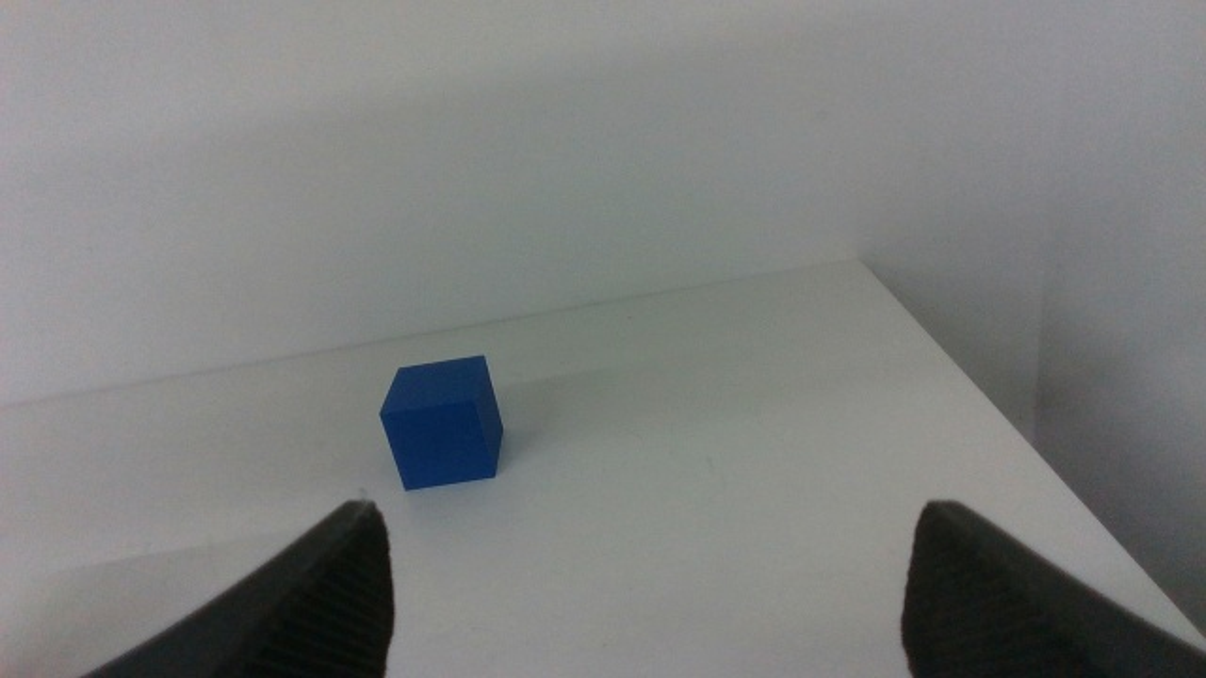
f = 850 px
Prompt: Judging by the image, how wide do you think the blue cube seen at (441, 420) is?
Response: Somewhere near 6.3 cm.

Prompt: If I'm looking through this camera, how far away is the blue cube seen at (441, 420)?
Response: The depth is 44.5 cm.

